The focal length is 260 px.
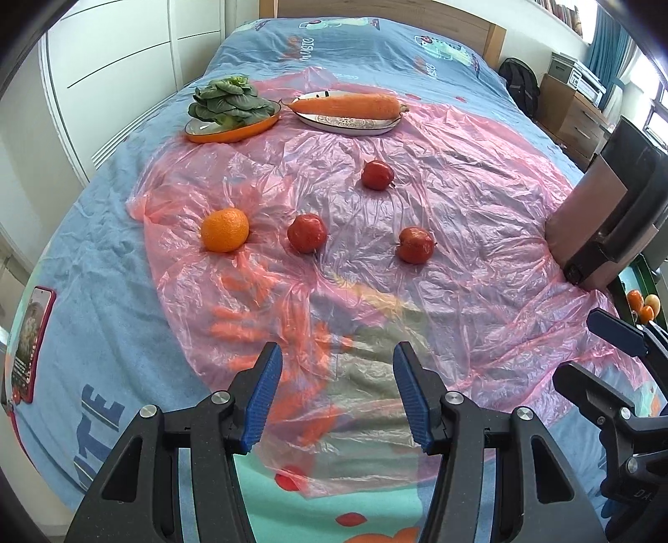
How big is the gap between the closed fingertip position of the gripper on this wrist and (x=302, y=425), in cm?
6.4

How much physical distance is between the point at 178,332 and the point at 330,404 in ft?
0.391

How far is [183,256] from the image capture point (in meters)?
0.195

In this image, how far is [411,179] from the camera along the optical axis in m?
0.280

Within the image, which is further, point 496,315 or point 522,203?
point 522,203

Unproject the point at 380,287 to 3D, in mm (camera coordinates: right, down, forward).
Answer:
(36, 4, 204)

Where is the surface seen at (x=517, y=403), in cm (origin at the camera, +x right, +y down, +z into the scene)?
(14.8, 9.9, 15.3)

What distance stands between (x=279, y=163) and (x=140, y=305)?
0.213 m

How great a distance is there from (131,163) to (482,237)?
524 millimetres

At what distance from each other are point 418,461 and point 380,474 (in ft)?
0.092

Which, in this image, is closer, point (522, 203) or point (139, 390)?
point (139, 390)

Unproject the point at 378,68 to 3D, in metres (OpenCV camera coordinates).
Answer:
(0.160, -0.793, 0.695)

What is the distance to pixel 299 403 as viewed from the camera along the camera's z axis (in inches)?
6.04

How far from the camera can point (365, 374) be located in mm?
168

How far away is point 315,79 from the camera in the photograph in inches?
17.03

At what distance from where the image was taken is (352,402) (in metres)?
0.157

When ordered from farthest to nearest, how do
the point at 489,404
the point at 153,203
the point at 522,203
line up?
1. the point at 522,203
2. the point at 153,203
3. the point at 489,404

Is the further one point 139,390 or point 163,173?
point 163,173

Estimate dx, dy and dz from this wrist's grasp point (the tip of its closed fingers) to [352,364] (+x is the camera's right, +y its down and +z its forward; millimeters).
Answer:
(12, 22, 41)

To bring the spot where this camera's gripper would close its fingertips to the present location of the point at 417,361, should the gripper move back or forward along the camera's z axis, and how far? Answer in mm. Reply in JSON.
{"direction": "back", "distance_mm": 31}

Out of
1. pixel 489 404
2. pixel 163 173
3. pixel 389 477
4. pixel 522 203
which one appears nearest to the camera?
pixel 389 477

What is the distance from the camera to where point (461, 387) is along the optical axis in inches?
6.37

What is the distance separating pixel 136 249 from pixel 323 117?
1.067ft

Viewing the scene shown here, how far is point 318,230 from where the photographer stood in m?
0.209

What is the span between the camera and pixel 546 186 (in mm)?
311

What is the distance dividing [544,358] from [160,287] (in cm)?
33.7

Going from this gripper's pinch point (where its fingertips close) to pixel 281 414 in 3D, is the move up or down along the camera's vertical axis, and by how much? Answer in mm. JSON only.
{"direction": "down", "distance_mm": 51}
